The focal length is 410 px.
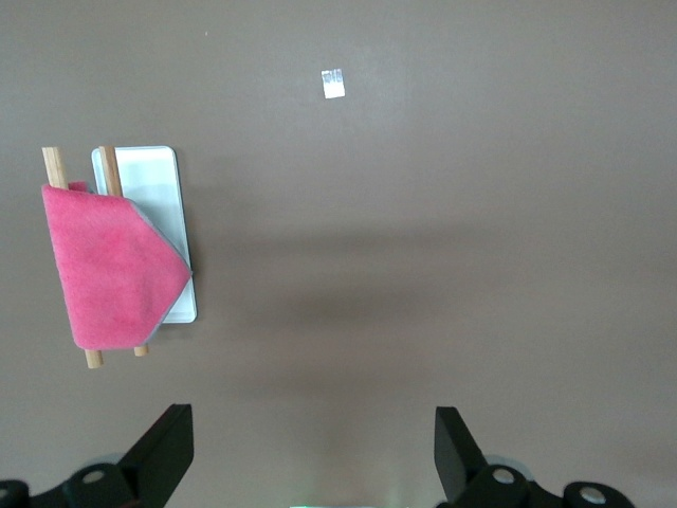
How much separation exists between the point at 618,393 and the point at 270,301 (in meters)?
0.523

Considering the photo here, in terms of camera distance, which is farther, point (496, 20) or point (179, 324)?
point (179, 324)

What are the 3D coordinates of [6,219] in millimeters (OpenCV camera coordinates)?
(-452, -53, 548)

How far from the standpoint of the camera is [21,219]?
1.795 feet

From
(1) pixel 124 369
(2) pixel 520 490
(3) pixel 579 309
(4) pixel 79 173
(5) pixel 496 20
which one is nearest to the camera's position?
(2) pixel 520 490

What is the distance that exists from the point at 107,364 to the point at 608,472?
783 mm

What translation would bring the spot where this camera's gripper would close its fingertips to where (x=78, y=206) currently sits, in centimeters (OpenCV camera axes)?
(-25.3, -11.4, 24.3)

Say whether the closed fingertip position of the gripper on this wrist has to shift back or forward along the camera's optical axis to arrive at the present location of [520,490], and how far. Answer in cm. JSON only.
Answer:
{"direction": "back", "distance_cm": 6.6}

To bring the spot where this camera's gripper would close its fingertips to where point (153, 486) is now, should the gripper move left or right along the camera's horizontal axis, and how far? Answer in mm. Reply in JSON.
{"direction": "left", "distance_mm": 45}

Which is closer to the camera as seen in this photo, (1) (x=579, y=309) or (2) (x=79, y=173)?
(2) (x=79, y=173)

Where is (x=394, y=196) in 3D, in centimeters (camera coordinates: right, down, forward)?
(6.7, -8.0, 52.6)

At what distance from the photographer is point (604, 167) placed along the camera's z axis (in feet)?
1.676

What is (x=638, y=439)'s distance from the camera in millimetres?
615

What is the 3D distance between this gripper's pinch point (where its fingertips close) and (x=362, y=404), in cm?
47.4

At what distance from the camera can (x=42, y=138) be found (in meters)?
0.517

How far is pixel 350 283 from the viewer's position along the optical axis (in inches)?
22.00

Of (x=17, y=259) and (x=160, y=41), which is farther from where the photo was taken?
(x=17, y=259)

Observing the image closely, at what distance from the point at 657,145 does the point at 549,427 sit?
1.365ft

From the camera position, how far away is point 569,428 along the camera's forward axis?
61.3 cm

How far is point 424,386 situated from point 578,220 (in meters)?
0.309

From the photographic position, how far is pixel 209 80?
494 mm

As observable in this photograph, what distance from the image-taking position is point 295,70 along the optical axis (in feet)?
1.604

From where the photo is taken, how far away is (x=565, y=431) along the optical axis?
24.17 inches

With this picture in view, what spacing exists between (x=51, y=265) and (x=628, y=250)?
0.784m

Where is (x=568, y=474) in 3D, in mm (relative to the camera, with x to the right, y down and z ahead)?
(354, 338, 635)

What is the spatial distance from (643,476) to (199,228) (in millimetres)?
764

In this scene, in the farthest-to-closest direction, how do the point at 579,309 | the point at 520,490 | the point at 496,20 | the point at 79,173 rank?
the point at 579,309 > the point at 79,173 > the point at 496,20 > the point at 520,490
